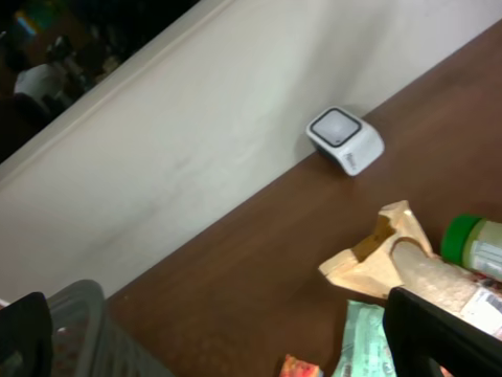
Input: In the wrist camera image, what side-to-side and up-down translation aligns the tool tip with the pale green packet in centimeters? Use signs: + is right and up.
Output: [17.4, -28.3]
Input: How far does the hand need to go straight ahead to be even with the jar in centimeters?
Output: 23.3
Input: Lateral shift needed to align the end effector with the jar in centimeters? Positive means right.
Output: 31.1
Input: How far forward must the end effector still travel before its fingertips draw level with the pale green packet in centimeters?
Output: 19.8
